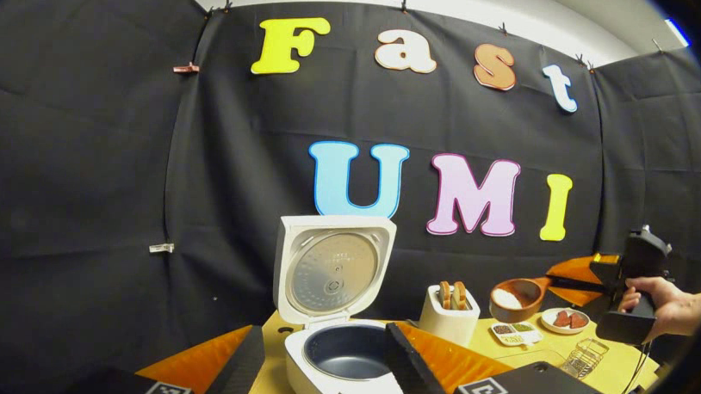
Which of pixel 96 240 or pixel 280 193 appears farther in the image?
pixel 280 193

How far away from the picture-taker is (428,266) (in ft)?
2.950

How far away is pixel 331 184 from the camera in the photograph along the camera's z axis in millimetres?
899

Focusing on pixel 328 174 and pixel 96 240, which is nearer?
pixel 96 240

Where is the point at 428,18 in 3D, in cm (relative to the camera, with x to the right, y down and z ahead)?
(36.0, -85.7, 91.1)

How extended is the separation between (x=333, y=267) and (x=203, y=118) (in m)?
0.782

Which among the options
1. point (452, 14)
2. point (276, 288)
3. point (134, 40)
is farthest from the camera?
point (452, 14)

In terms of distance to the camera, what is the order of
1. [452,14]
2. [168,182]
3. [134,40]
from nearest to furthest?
[134,40]
[168,182]
[452,14]

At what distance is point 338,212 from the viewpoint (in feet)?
2.932

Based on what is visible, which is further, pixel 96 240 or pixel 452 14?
pixel 452 14

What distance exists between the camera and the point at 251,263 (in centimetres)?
88.6

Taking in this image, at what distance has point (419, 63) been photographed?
91.7cm

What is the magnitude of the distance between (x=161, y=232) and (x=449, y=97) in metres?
1.152

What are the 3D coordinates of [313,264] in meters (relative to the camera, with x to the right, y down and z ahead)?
(-0.064, 0.134, 0.464)

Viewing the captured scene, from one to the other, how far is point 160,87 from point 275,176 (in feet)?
1.824

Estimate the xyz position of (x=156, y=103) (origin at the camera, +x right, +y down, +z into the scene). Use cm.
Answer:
(-63.3, -36.5, 70.3)

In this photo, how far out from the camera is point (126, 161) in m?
0.603

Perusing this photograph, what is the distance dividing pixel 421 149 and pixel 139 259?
3.324ft

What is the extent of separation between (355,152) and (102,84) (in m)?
0.830

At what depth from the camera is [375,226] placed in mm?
500

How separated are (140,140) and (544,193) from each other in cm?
141.4

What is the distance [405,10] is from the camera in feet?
2.995

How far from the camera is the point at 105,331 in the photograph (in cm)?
44.8
